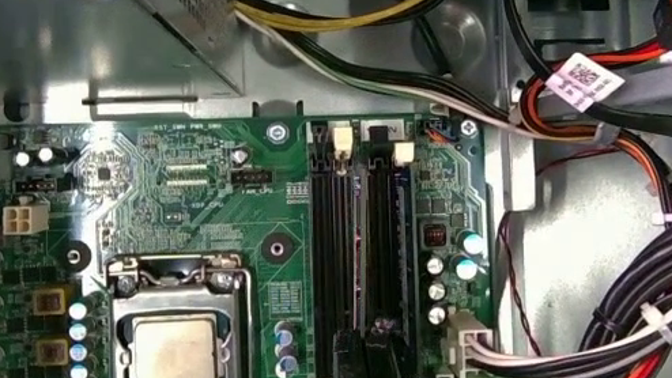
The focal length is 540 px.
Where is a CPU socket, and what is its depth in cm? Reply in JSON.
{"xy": [182, 307], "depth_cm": 19.5}
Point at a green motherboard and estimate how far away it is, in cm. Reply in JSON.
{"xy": [74, 256], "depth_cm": 19.8}
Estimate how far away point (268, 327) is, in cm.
20.2
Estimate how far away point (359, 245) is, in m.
0.197
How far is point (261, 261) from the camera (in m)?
0.202
